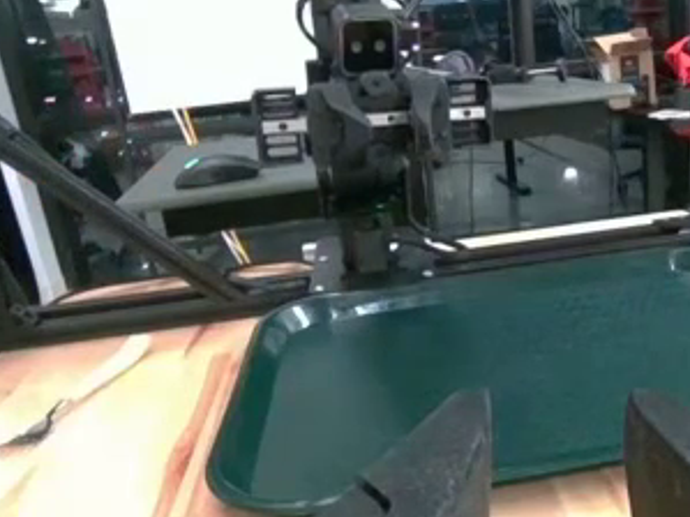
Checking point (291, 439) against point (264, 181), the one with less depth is point (291, 439).
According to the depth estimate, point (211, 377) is 26.1 in from the camera.
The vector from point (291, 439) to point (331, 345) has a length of 6.2 in.
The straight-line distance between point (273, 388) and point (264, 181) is 31.7 in.
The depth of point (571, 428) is 18.3 in.
